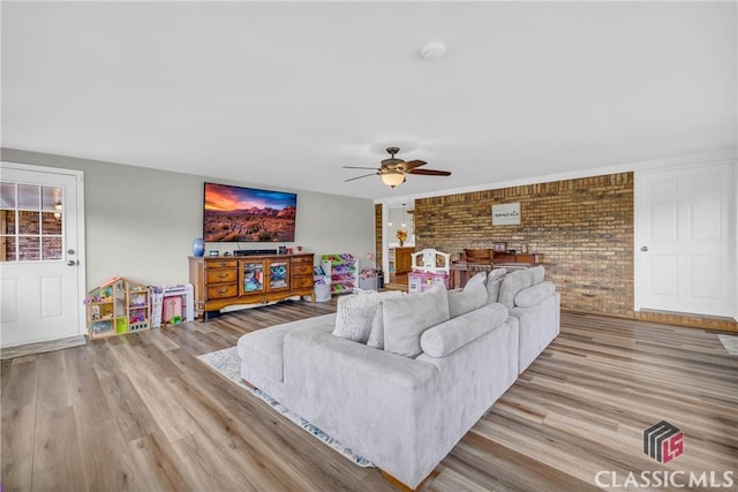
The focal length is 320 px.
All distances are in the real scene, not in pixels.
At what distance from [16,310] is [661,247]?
8.34 meters

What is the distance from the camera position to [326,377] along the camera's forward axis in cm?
188

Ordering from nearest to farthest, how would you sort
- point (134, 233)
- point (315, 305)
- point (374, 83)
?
1. point (374, 83)
2. point (134, 233)
3. point (315, 305)

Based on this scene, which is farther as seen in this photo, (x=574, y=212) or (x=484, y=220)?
(x=484, y=220)

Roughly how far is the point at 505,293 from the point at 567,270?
3147 millimetres

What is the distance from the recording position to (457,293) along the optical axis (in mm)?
2379

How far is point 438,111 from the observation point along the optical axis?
2709 mm

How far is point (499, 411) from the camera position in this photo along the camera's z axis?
7.43 ft

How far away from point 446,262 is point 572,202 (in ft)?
7.51

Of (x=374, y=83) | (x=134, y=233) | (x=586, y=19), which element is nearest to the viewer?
(x=586, y=19)

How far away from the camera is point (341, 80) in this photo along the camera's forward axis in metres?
2.19

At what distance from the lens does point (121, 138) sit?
335 centimetres

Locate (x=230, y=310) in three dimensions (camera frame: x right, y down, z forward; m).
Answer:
(-2.35, 1.09, 5.37)

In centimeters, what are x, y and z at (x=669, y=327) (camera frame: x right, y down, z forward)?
(404, 110, 429)

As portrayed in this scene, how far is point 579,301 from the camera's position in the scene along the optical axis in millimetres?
5262

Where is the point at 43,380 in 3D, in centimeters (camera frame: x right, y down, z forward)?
(-285, 118, 278)

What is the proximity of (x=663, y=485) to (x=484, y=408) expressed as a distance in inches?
35.2

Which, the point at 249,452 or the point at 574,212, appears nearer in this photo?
the point at 249,452

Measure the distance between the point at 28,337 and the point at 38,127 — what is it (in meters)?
2.47

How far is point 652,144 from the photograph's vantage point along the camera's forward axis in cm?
374

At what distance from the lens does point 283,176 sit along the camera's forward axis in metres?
5.37

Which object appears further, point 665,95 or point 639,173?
point 639,173

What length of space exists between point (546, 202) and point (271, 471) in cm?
564
